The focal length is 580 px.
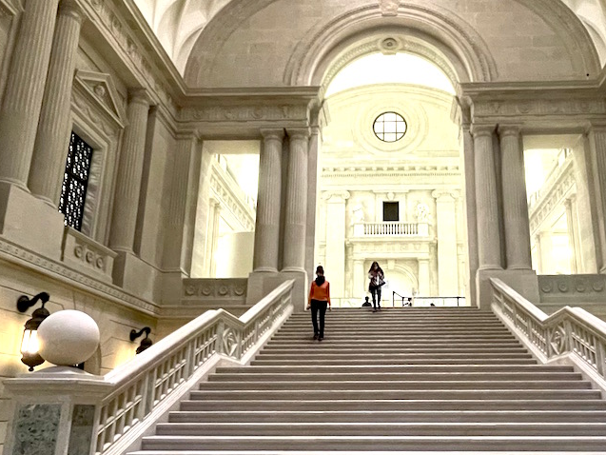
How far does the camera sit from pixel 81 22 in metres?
12.4

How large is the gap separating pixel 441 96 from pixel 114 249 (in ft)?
56.6

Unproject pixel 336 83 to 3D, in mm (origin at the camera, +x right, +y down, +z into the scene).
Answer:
(1569, -6021, 24967)

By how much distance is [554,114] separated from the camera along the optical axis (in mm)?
15284

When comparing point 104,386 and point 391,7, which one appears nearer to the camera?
point 104,386

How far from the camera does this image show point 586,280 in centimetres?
1386

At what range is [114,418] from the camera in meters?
5.59

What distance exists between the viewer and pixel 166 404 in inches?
264

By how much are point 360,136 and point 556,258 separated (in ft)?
33.0

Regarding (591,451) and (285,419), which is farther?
(285,419)

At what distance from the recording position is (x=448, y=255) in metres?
24.6

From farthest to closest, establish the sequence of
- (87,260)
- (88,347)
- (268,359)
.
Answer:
(87,260), (268,359), (88,347)

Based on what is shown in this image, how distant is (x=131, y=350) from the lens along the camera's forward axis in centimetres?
1358

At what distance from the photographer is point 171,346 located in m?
6.99

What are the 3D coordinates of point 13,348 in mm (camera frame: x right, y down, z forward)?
(-4287, 1869, 9274)

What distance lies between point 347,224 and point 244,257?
8.45 m

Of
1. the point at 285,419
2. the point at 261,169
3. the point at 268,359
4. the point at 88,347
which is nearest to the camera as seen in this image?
the point at 88,347

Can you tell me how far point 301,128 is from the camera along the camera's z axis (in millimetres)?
16333

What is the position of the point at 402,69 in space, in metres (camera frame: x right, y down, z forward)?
(4.38, -6.66, 24.75)

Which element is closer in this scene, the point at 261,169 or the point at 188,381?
the point at 188,381

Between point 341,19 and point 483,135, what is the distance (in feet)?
17.5

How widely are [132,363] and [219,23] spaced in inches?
534

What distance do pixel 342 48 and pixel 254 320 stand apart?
389 inches
